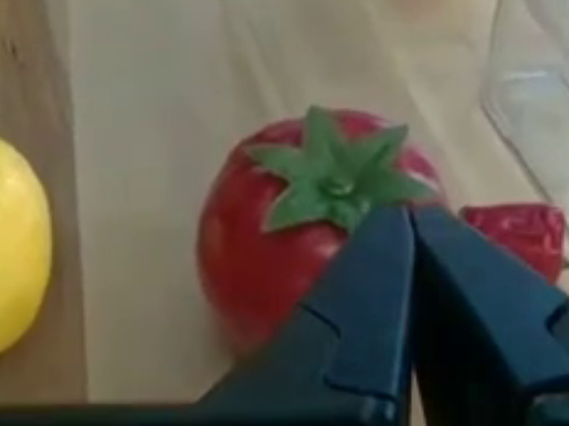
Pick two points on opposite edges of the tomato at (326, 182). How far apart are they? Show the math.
Actual span ≈ 6.4 cm
Edge pixels: (203, 281), (398, 126)
Span in pixels = √((398 − 203)² + (281 − 126)²) = 249 px
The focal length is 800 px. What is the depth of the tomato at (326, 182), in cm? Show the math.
Distance from the camera = focal length × actual span ÷ span in pixels = 800 × 6.4 ÷ 249 = 20.6 cm
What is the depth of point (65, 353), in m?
0.219
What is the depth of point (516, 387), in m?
0.061
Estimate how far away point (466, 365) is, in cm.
7.5
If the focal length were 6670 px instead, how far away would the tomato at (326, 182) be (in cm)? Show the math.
Distance from the camera = focal length × actual span ÷ span in pixels = 6670 × 6.4 ÷ 249 = 171.4 cm
